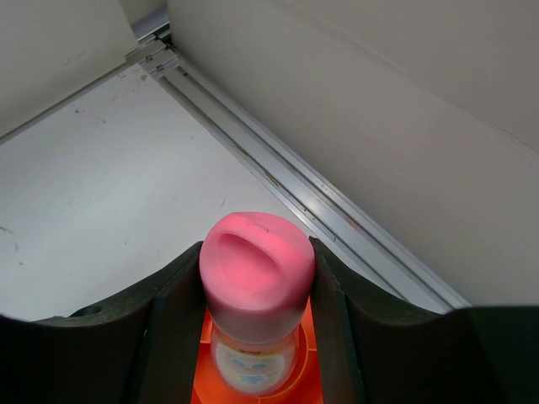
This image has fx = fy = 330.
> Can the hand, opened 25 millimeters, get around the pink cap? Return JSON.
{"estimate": false}
